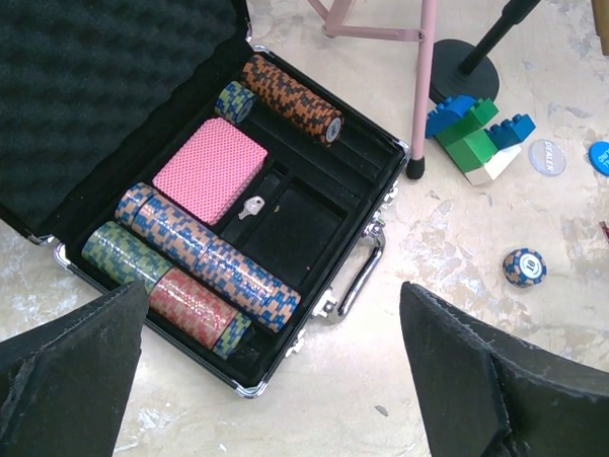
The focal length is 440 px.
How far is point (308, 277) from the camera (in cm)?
40.9
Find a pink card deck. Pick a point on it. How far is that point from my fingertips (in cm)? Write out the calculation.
Where the fingertips would meet: at (273, 291), depth ≈ 14.8 cm
Pink card deck: at (210, 168), depth ≈ 41.7 cm
Ahead = object depth - fingertip depth = 41.7 - 14.8 = 26.9 cm
Right of the fingertips ≈ -7.5 cm
Down from the fingertips ≈ -7.3 cm
Total distance = √(ahead² + right² + down²) = √(26.9² + (-7.5)² + (-7.3)²) = 28.9 cm
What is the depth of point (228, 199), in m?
0.41
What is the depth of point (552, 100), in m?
0.59
